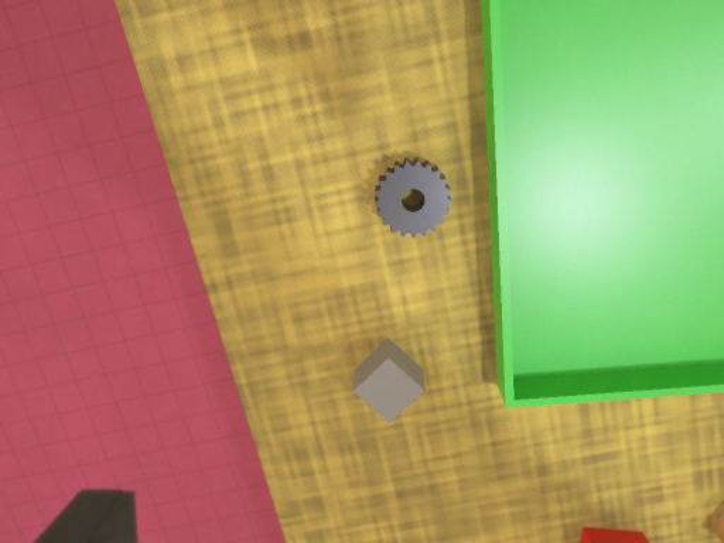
* **the spot at pixel <570, 112> vs the spot at pixel <201, 457> closest:** spot at pixel <570, 112>
* **range to the cube seen at <389, 381> (m):** 0.298
* **greater camera distance (the gear seen at <419, 211>, the spot at pixel <115, 160>):** spot at pixel <115, 160>
* **larger camera distance the spot at pixel <292, 403> or the spot at pixel <168, 508>:** spot at pixel <168, 508>
* **deeper of the spot at pixel <65, 420> and the spot at pixel <533, 297>:** spot at pixel <65, 420>
